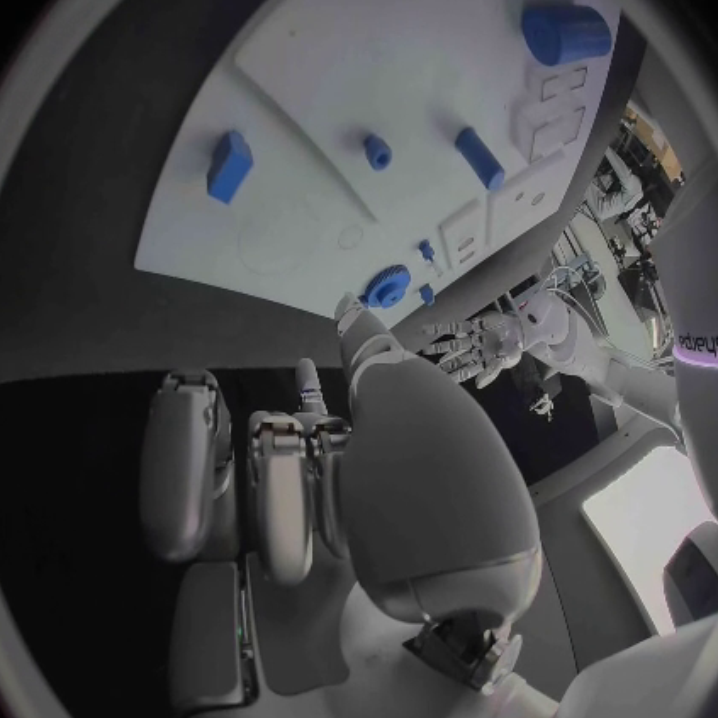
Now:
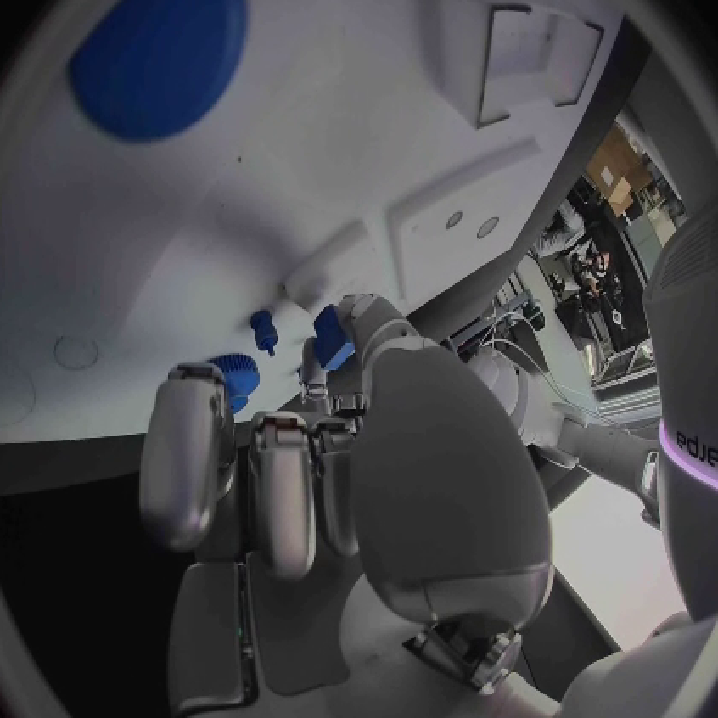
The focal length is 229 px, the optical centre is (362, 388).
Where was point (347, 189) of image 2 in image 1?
[475, 185]
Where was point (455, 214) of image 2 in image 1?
[519, 193]
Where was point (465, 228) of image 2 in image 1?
[525, 200]
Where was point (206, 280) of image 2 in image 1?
[415, 218]
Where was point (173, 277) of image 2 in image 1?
[408, 212]
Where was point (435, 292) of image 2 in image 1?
[506, 242]
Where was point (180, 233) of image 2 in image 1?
[424, 195]
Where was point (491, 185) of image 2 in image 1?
[537, 178]
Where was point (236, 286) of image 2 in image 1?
[423, 223]
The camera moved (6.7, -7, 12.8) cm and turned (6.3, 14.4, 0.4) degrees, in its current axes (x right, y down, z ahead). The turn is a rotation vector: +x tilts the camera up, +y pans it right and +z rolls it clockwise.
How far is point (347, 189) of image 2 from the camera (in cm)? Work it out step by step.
In image 1: (475, 185)
Lens distortion: too large to triangulate
Depth ≈ 8.4 cm
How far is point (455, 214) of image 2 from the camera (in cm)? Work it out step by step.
In image 1: (519, 193)
Lens distortion: too large to triangulate
Depth ≈ 12.1 cm
